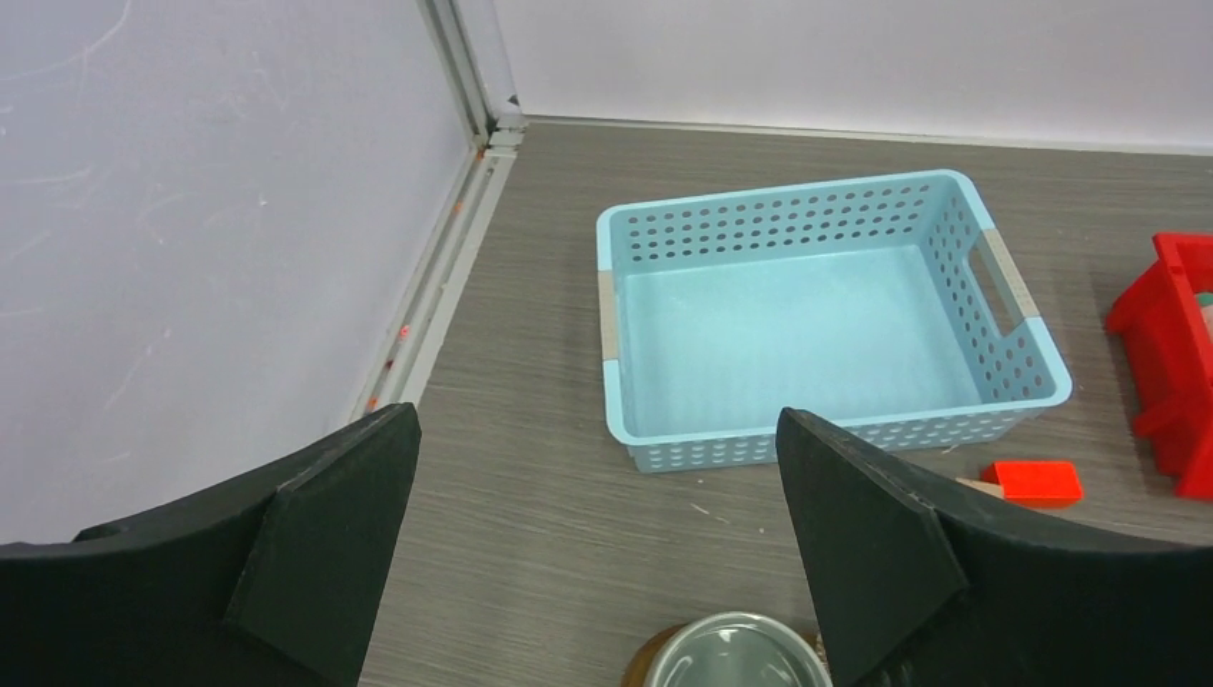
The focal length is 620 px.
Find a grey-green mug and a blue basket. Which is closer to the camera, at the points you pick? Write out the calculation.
Grey-green mug: at (733, 651), depth: about 33.7 cm
Blue basket: at (817, 317), depth: about 52.3 cm
Comparison: 33.7 < 52.3
Answer: grey-green mug
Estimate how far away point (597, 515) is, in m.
0.460
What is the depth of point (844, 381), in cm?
49.1
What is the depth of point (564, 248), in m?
0.601
